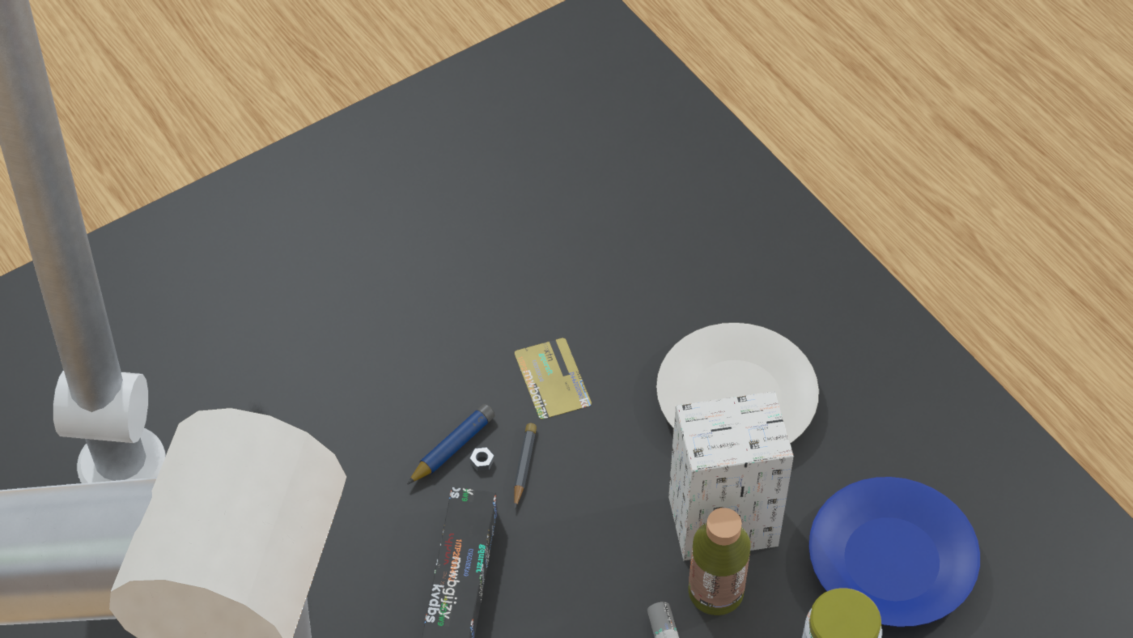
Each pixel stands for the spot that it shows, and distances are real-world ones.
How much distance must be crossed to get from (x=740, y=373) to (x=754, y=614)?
26.5 cm

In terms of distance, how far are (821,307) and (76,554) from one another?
1034 mm

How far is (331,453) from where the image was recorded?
115.2 centimetres

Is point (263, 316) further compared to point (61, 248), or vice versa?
point (263, 316)

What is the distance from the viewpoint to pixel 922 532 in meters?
1.840

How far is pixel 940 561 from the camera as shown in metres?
1.821

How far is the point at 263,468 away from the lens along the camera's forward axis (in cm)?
111.7

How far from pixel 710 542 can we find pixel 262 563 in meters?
0.696

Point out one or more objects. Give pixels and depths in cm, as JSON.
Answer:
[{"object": "card", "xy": [553, 378], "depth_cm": 194.9}, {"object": "box", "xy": [730, 466], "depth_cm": 170.5}]

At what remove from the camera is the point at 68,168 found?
1.560 meters

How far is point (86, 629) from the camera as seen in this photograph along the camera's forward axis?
178.8 cm

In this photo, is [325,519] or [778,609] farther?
[778,609]

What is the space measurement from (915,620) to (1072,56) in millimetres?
1852

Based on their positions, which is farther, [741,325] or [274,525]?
[741,325]

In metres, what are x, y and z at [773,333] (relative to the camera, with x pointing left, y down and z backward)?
(-0.206, 0.015, -1.957)

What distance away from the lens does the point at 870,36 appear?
3410 mm

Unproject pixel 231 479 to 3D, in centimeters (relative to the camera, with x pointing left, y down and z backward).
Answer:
(18.9, 9.1, -110.9)

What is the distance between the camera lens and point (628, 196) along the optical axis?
2088 mm
